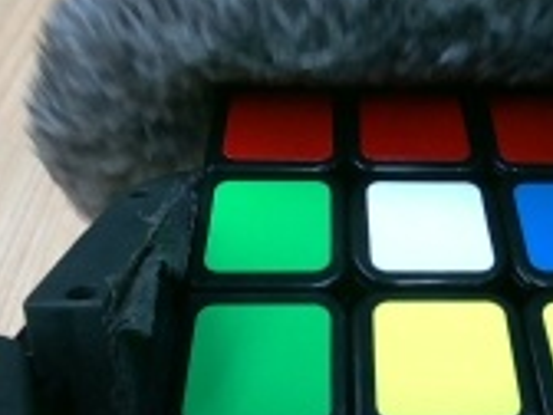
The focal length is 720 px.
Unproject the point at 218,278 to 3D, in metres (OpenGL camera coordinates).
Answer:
(-0.007, -0.009, -0.089)

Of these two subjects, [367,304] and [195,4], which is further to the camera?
[195,4]

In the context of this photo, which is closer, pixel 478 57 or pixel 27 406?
pixel 27 406

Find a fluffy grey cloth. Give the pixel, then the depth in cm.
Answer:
(409,1), 10.4 cm

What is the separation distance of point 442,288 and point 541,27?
0.047 m

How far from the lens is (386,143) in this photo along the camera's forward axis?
10.0 cm

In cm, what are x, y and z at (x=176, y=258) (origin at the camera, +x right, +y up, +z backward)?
(-1.2, -0.6, -9.0)

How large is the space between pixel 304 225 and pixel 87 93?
0.163 feet

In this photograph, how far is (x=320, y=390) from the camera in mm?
78

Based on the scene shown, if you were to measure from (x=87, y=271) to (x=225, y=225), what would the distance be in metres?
0.021

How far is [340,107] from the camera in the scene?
10.5cm

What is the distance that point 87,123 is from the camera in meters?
0.126

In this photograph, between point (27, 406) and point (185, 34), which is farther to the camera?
point (185, 34)

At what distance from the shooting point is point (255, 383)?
0.260ft

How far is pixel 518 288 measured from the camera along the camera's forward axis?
0.276 feet

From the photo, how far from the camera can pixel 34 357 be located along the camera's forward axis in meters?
0.074

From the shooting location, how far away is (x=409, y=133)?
0.101 m
